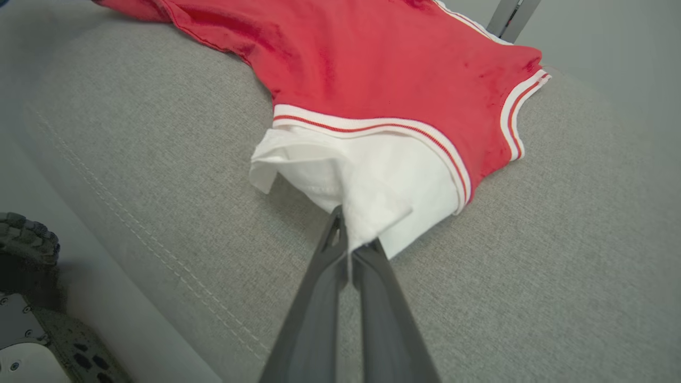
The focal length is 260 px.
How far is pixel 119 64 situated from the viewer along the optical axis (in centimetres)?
21.0

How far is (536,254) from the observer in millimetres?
157

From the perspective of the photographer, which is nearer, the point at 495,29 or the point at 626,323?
the point at 626,323

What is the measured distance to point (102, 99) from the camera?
195 mm

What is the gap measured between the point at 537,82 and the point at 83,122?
39.8cm

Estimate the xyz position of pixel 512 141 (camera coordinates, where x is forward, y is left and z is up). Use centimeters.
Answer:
(19.4, -12.9, 3.7)

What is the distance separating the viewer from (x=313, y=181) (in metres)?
0.110

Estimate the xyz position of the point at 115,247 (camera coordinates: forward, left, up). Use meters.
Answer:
(0.166, 0.147, -0.037)

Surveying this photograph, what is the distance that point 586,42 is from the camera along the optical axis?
49.2 centimetres

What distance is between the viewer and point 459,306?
0.139m

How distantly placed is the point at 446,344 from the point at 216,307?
0.401ft

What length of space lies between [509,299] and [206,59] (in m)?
0.275

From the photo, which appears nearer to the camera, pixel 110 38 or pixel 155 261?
pixel 155 261

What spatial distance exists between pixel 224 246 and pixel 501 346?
0.518ft

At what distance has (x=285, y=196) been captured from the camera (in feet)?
0.530

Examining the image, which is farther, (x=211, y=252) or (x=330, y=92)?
(x=330, y=92)

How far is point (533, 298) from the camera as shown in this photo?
144 millimetres

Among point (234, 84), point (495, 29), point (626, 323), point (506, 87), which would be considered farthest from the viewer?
point (495, 29)

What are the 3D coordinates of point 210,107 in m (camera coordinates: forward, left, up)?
(0.190, 0.095, 0.061)

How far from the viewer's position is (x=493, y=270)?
0.149m

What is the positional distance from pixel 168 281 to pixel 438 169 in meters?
0.164

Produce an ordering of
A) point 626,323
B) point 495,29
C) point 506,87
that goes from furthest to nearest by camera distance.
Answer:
point 495,29 > point 506,87 > point 626,323

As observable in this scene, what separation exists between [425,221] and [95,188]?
217mm
